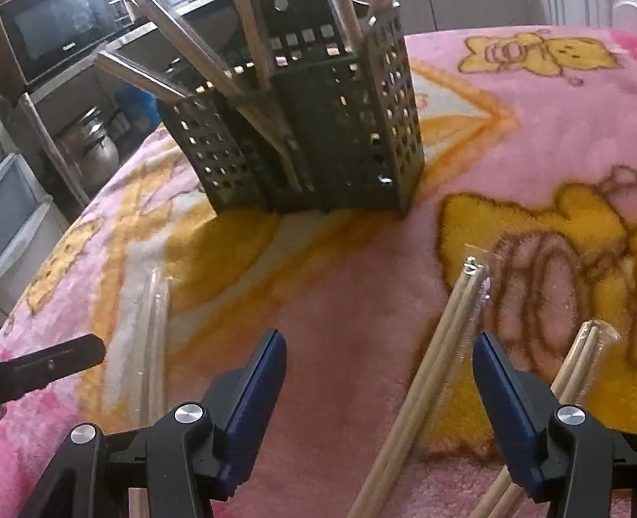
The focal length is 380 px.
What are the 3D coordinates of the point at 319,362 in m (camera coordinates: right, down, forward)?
(-0.001, 0.052, 0.187)

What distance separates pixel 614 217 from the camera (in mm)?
173

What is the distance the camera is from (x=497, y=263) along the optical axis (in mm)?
186

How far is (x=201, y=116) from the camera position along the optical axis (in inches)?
9.90

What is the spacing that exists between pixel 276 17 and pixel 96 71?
1.45 meters

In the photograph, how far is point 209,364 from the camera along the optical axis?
0.21 m

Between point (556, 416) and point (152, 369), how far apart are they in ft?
0.72

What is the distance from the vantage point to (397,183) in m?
0.23

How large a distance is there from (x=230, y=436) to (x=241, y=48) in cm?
29.0

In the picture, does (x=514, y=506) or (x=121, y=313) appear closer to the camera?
(x=514, y=506)

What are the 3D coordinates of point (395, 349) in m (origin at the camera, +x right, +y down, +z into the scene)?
(0.036, 0.043, 0.177)

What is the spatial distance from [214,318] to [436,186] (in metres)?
0.17

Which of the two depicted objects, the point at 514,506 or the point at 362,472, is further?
the point at 362,472

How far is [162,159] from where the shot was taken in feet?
1.56

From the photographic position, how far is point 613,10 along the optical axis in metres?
0.46

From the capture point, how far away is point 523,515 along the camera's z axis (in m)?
0.10

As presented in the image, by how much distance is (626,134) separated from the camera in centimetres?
21.3

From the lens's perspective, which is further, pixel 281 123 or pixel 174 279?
pixel 174 279

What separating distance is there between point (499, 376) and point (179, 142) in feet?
0.91

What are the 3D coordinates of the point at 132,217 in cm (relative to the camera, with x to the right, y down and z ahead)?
(-21.2, -4.4, 39.4)

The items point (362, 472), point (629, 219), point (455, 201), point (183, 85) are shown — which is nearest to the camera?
point (362, 472)

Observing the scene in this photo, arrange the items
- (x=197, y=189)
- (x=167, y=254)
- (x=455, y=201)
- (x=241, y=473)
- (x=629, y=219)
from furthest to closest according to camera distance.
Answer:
1. (x=197, y=189)
2. (x=167, y=254)
3. (x=455, y=201)
4. (x=629, y=219)
5. (x=241, y=473)
